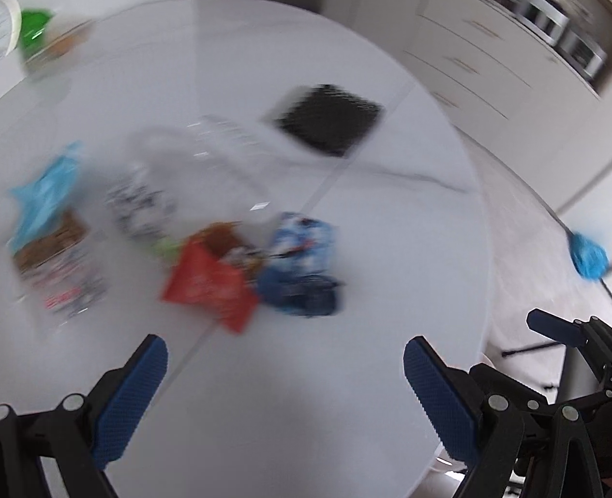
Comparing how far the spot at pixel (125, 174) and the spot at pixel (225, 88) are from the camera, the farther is the spot at pixel (225, 88).
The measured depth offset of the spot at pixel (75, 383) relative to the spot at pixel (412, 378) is 77 millimetres.
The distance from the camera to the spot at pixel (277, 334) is 239 millimetres.
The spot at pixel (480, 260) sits 320 millimetres from the camera.
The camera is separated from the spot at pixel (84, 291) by 209 millimetres.
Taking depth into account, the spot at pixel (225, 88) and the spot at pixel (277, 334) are 341 millimetres apart.
